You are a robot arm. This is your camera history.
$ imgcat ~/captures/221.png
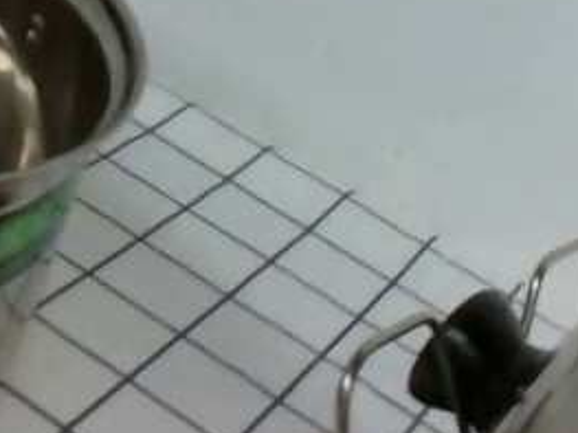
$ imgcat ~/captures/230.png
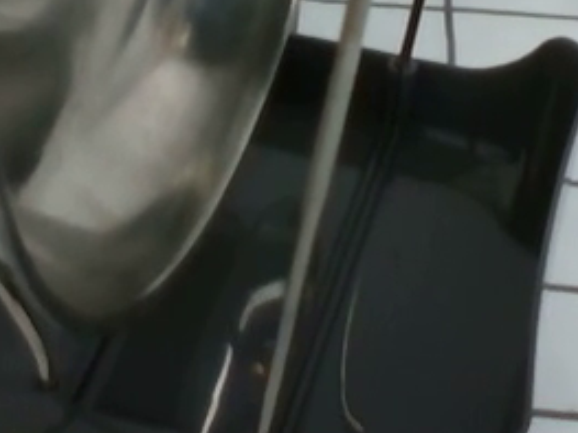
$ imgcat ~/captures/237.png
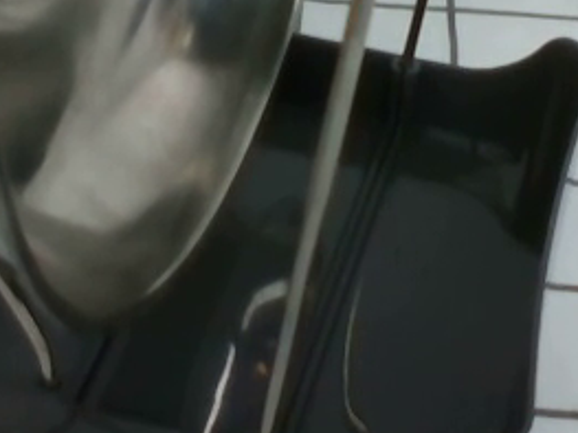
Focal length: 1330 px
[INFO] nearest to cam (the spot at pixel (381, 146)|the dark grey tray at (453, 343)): the dark grey tray at (453, 343)
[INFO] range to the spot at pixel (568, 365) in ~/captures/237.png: 13.0 in
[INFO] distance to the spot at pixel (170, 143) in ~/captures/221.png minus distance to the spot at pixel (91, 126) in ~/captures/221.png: 8.4 in
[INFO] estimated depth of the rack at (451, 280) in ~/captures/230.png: 13.5 in
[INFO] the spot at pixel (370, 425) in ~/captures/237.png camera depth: 12.1 in
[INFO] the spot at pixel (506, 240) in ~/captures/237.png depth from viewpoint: 13.9 in
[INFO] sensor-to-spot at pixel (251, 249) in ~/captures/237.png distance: 13.6 in
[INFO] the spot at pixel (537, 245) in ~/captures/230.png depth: 13.8 in
